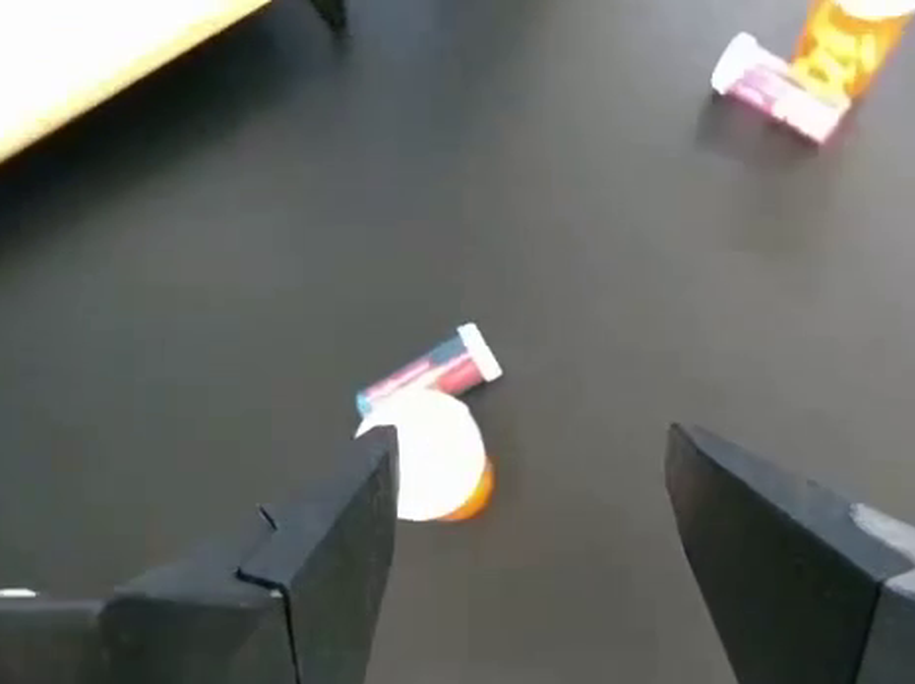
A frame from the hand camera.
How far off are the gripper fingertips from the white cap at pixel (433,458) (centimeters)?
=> ~12.1cm
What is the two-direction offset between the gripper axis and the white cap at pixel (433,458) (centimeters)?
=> Left 3.0cm / down 5.8cm
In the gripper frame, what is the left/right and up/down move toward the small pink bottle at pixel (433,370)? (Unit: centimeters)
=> Left 3.5cm / down 5.2cm
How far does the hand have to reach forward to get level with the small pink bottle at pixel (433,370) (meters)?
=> ~0.167m
